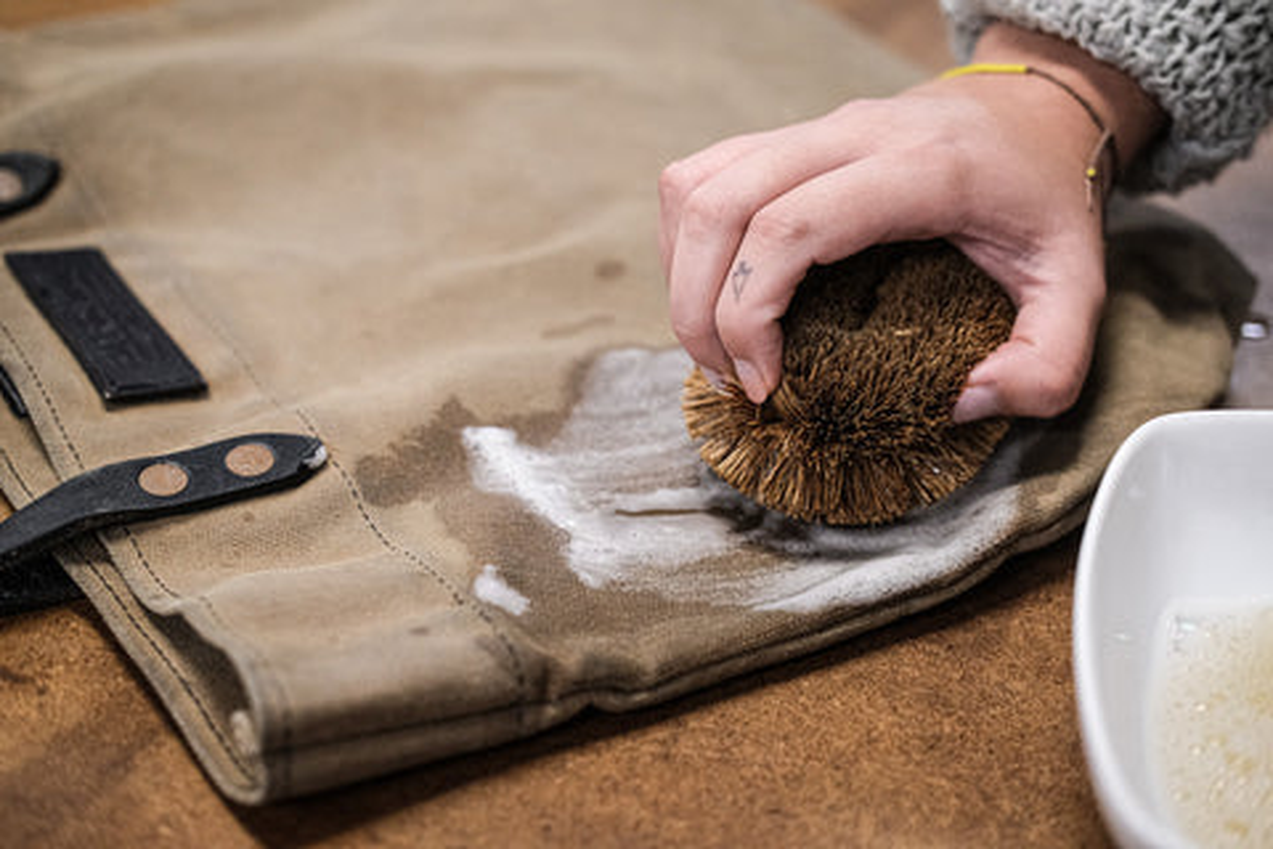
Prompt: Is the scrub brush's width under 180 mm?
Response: Yes

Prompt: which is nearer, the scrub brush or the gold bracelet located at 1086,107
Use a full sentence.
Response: Checking the scrub brush against the gold bracelet located at 1086,107, the one with less depth is the scrub brush.

